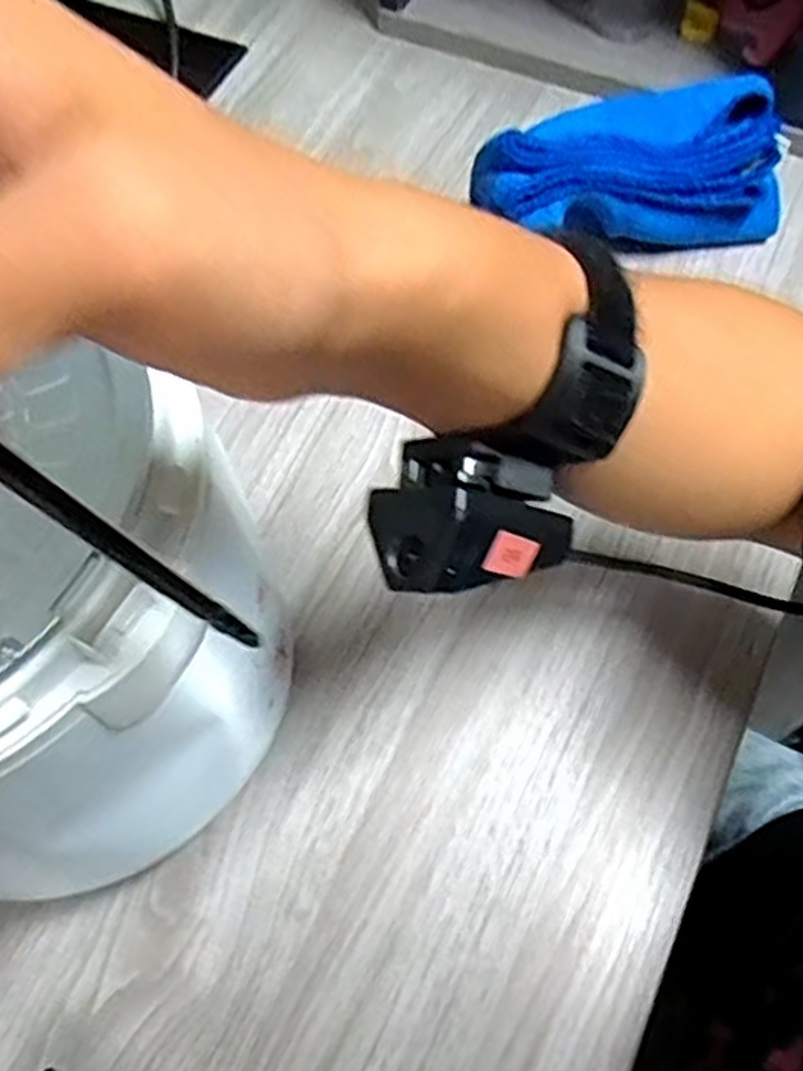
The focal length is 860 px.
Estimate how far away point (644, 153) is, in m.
0.474
